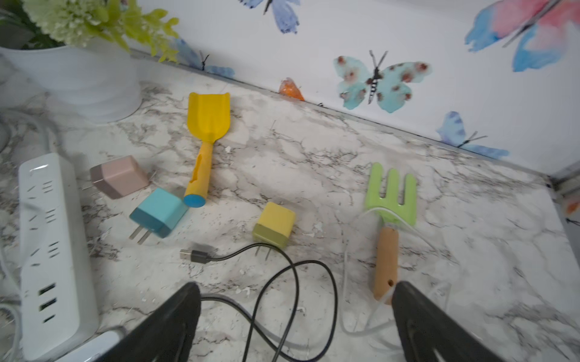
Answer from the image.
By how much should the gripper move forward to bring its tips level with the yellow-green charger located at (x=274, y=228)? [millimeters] 126 mm
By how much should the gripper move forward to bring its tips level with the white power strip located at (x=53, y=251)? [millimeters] 92 mm
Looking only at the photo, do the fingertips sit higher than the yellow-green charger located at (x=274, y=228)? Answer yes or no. no
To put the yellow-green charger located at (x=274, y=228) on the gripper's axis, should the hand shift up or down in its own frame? down
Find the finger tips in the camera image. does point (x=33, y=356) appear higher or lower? lower
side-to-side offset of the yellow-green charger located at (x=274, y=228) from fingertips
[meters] 0.02 m to the left
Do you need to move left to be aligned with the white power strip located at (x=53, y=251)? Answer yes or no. yes
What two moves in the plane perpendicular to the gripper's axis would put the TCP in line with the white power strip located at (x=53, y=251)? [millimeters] 248 mm to the left / 67 mm down
